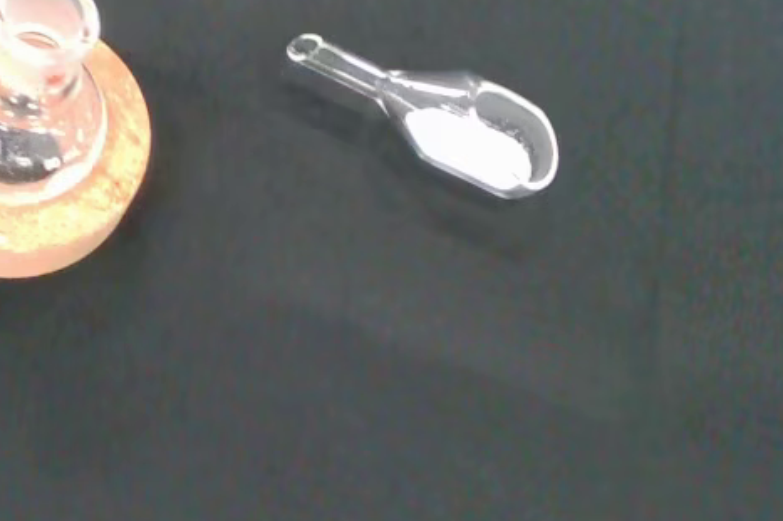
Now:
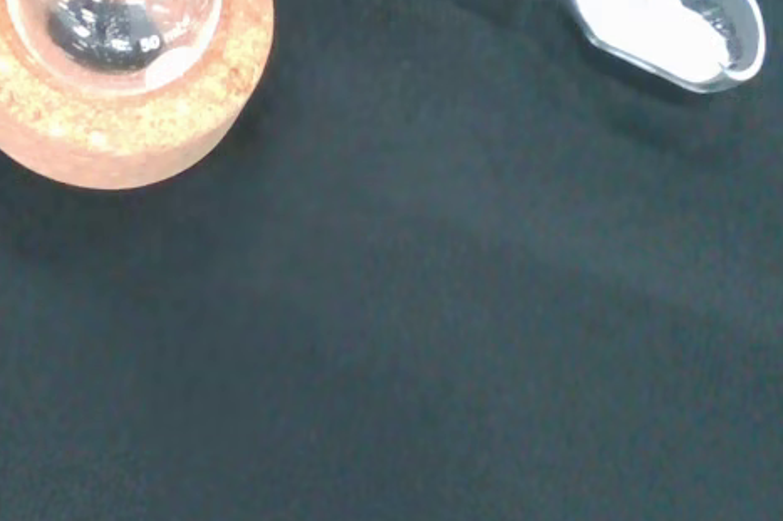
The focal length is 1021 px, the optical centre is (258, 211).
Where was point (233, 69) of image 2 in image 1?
[115, 182]
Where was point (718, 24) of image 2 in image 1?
[521, 142]
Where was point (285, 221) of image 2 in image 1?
[161, 305]
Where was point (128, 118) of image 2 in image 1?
[26, 222]
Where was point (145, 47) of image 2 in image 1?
[47, 166]
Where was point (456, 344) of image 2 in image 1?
[302, 407]
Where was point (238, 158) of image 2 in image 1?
[122, 252]
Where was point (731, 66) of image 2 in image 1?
[530, 177]
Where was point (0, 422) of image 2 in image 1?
out of view
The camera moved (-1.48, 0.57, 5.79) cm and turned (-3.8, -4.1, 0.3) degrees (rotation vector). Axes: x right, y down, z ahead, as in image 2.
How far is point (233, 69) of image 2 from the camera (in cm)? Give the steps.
Match in image 1: (115, 182)
Lens distortion: small
Corrected for the turn = (115, 182) rotated by (3.8, 4.1, -0.3) degrees = (188, 115)
Disparity in y = 115 − 69 = 46 px
Pixels from centre = 115 − 211 = -96 px
Depth = (focal length × move down − pixels from centre × move ahead) / disparity = (1021 × 0.57 − (-96) × 5.79) / 46 = (581.97 − (-555.84)) / 46 = 1137.81 / 46 = 24.7 cm
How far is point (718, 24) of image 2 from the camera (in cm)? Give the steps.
Match in image 1: (521, 142)
Lens distortion: small
Corrected for the turn = (521, 142) rotated by (3.8, 4.1, -0.3) degrees = (602, 70)
Disparity in x = 602 − 718 = -116 px
Pixels from centre = 602 − 258 = 344 px
Depth = (focal length × move right − pixels from centre × move ahead) / disparity = (1021 × (-1.48) − 344 × 5.79) / (-116) = (-1511.08 − 1991.76) / (-116) = -3502.84 / (-116) = 30.2 cm
